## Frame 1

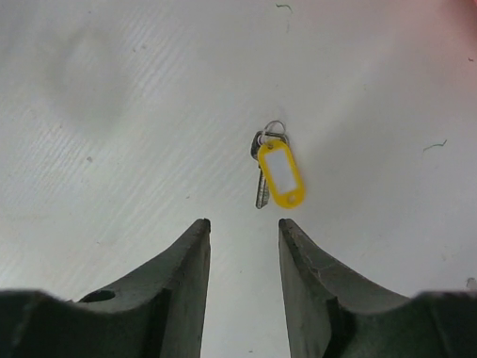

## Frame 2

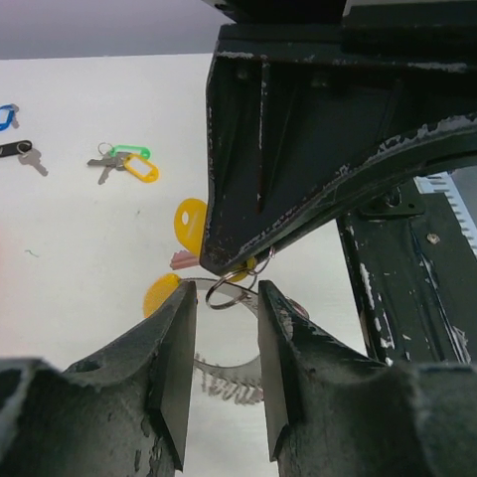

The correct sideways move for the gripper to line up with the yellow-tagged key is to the left.
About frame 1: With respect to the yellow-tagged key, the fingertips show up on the left side of the frame.
